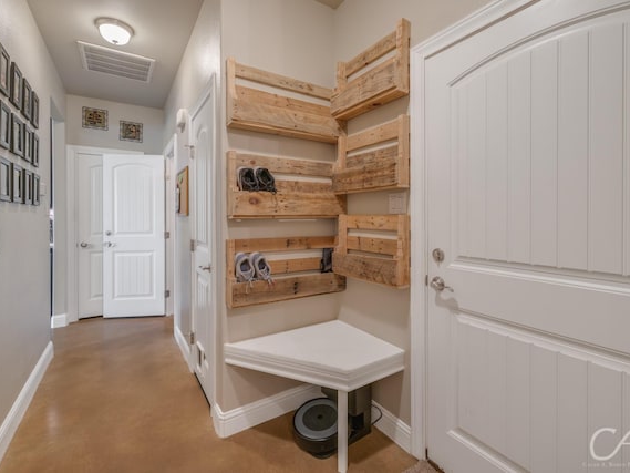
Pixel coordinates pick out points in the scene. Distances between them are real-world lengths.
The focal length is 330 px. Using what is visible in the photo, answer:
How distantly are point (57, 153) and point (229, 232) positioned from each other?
9.89 ft

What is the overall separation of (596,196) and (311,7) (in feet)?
6.22

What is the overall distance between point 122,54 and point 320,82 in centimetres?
196

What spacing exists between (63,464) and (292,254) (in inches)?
60.7

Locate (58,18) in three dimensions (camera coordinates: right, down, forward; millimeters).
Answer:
(-1869, -1587, 2386)

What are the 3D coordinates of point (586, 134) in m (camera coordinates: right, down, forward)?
(0.87, -0.33, 1.07)

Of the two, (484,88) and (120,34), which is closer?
(484,88)

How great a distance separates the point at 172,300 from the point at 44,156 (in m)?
2.00

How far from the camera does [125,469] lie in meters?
1.58

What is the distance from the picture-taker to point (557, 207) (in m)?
1.14

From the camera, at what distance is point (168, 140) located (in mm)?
3755

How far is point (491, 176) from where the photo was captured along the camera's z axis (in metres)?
1.34

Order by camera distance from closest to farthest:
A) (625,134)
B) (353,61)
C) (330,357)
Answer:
(625,134), (330,357), (353,61)

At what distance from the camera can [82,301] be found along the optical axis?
153 inches

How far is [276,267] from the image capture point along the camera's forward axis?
6.36 ft

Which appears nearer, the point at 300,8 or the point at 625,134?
the point at 625,134

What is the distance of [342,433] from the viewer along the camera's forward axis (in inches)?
61.2

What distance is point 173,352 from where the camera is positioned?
2.97m

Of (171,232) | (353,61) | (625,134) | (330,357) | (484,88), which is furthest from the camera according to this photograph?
(171,232)

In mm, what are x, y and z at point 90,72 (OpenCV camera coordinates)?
(-2201, -1604, 3214)

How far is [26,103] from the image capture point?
6.93ft

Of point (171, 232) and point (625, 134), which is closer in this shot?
point (625, 134)

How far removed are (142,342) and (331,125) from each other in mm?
2721
